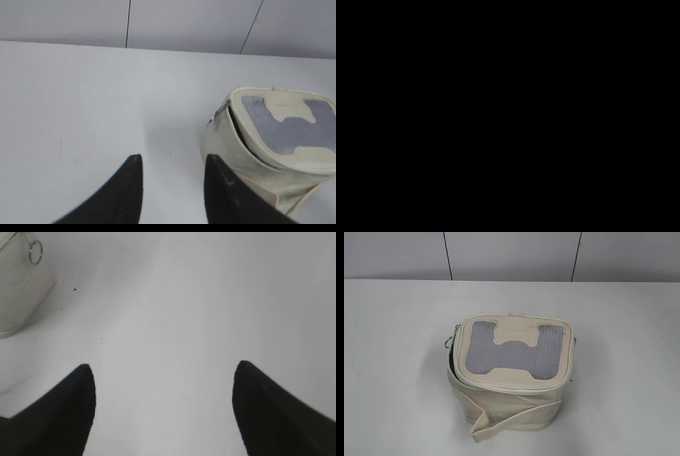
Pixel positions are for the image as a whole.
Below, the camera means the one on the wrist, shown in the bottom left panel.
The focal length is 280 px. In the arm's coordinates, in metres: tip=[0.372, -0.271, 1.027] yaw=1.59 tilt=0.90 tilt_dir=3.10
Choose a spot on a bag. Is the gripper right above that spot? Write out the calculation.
Bag: pixel (11, 286)
Spot straight below the gripper: (147, 439)
Gap right in the picture ~ -0.153 m
Gap up in the picture ~ 0.149 m
Picture right, in the arm's axes = (cos(yaw), sin(yaw)) = (cos(1.59), sin(1.59)) = (-0.019, 1.000)
Picture up, in the arm's axes = (-sin(yaw), cos(yaw)) = (-1.000, -0.019)
Move = gap right * picture right + gap up * picture up = -0.153 * (-0.019, 1.000) + 0.149 * (-1.000, -0.019) = (-0.146, -0.156) m
New position = tip + move = (0.372, -0.271) + (-0.146, -0.156) = (0.226, -0.427) m
Length of the move = sqrt((-0.146)**2 + (-0.156)**2) = 0.214 m
Lined up (within 0.02 m)? 0.214 >= 0.02, so no
